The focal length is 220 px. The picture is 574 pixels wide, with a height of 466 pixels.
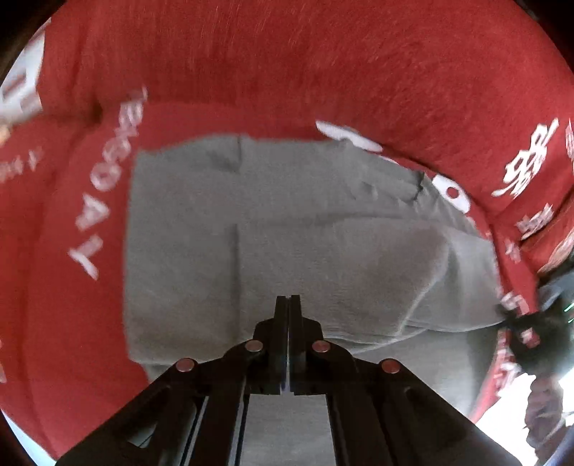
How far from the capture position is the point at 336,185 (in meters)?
0.20

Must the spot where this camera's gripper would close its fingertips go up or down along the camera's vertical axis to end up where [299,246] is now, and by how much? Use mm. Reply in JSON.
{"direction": "up", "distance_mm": 33}

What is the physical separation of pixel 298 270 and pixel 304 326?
68 millimetres

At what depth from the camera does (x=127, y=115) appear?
0.566 ft

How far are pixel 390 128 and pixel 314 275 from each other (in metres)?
0.19

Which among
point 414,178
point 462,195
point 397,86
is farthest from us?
point 462,195

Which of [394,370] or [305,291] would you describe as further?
[305,291]

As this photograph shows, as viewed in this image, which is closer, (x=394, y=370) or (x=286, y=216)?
(x=394, y=370)

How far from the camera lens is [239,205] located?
0.545 ft

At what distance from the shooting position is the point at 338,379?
0.06m

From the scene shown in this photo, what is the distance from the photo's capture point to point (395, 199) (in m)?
0.22

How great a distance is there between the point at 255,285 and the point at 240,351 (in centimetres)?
7.5

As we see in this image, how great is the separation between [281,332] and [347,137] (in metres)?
0.22

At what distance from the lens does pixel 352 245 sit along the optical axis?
175mm

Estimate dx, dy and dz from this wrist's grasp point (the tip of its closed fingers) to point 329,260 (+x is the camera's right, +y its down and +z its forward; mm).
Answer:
(32, -22, 37)

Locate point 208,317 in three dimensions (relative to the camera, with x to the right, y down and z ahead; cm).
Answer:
(-5.3, 4.9, 13.4)

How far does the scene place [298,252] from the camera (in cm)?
16.5

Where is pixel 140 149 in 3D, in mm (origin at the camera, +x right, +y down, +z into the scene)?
(-146, -94, 169)

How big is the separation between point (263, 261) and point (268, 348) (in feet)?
0.27

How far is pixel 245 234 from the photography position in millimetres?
161

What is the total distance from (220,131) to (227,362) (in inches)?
7.84

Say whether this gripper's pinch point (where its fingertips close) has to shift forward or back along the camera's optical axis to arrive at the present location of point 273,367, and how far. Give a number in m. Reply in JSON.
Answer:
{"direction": "back", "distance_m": 0.058}

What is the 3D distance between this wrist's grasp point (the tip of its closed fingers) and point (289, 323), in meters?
0.04

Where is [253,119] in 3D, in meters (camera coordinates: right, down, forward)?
(-0.036, -0.127, 0.200)

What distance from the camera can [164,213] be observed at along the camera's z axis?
0.477 feet

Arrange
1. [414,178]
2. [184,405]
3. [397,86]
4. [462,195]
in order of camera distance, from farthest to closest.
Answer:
[462,195] → [414,178] → [397,86] → [184,405]

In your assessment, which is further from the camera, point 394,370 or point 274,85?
point 274,85
